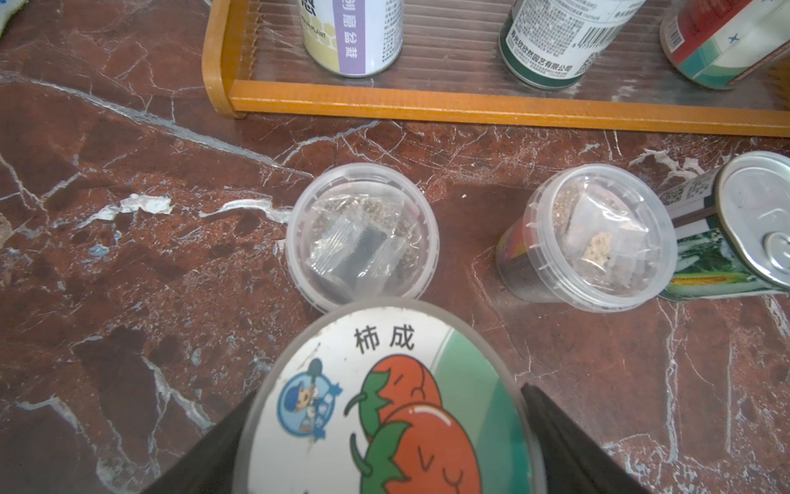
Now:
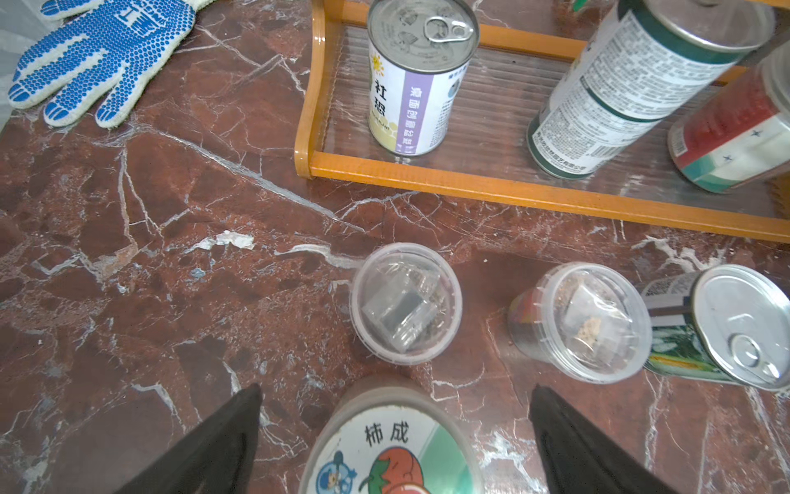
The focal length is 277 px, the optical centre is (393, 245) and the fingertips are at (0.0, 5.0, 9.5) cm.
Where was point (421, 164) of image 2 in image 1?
[375, 85]
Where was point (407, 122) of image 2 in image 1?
[345, 19]
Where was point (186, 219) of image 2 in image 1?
[77, 185]
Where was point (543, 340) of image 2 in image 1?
[543, 268]
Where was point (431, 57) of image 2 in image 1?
out of view
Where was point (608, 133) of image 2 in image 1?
[599, 5]
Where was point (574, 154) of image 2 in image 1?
[557, 48]
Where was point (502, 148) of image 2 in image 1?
[471, 62]
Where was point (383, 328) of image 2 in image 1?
[339, 282]
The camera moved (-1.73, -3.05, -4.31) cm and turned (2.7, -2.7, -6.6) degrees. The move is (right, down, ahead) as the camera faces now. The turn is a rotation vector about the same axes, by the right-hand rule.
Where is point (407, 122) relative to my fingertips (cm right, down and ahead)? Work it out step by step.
In image 1: (345, 19)
Lens distortion: small
Corrected for the turn = (345, 19) rotated by (-2.7, 2.7, 6.6) degrees = (384, 38)
Shift in y = 38 − 122 = -84 px
Pixels from centre = 38 − 245 = -207 px
Depth = (focal length × move down − pixels from centre × move ahead) / shift = (277 × (-3.05) − (-207) × (-4.31)) / (-84) = (-844.85 − 892.17) / (-84) = -1737.02 / (-84) = 20.7 cm
Right of the camera ≈ 1.1 cm
Down from the camera ≈ -8.6 cm
From the fingertips = (right, down, depth) − fingertips = (1.1, -8.6, 20.7) − (0.0, 5.0, 9.5) = (1.1, -13.6, 11.2) cm
Would closing now pinch that exact spot? no
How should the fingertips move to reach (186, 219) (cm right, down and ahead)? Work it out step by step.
In image 1: (77, 185)
Lens distortion: small
Corrected for the turn = (77, 185) rotated by (-2.7, 2.7, 6.6) degrees = (116, 168)
Shift in x = 116 − 186 = -70 px
Pixels from centre = 116 − 393 = -277 px
Depth = (focal length × move right − pixels from centre × move ahead) / shift = (277 × (-1.73) − (-277) × (-4.31)) / (-70) = (-479.21 − 1193.87) / (-70) = -1673.08 / (-70) = 23.9 cm
Right of the camera = (x − centre x) × depth / focal length = (186 − 393) × 23.9 / 277 = -17.9 cm
Down from the camera = (y − centre y) × depth / focal length = (219 − 245) × 23.9 / 277 = -2.2 cm
From the fingertips = (right, down, depth) − fingertips = (-17.9, -2.2, 23.9) − (0.0, 5.0, 9.5) = (-17.9, -7.2, 14.4) cm
Would closing now pinch that exact spot? no
